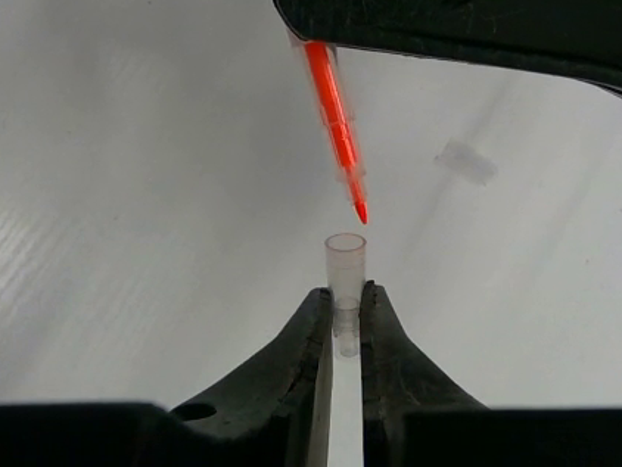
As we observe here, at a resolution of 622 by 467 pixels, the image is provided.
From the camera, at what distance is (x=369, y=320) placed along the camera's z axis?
116 mm

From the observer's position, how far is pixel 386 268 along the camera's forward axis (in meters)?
0.350

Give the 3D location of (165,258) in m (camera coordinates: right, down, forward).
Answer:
(-0.068, 0.012, 0.286)

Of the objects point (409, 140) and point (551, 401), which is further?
point (551, 401)

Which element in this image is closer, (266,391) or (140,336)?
(266,391)

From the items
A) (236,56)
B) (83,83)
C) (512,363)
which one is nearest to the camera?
(83,83)

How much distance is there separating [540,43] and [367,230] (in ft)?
0.737

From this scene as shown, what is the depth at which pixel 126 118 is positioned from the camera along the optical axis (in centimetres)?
26.0

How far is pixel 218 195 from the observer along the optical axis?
0.289 meters

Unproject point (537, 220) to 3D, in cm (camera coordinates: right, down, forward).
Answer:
(16.1, -0.9, 40.2)

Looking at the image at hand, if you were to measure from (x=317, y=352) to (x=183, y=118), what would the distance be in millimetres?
195

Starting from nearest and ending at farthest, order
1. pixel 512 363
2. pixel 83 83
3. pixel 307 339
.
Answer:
pixel 307 339
pixel 83 83
pixel 512 363

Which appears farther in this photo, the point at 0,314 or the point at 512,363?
the point at 512,363

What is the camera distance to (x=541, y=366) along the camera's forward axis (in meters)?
0.453

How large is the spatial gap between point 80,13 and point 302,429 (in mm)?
228

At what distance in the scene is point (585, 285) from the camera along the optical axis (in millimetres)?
452

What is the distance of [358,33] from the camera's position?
0.403 ft

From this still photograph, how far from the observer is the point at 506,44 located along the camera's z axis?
0.381 feet

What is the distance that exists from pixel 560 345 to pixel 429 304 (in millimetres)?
158

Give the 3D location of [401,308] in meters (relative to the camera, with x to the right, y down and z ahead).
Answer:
(0.057, 0.047, 0.365)

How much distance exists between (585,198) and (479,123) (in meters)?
0.131

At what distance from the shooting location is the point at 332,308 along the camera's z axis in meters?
0.132

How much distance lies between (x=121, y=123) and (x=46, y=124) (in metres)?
0.029
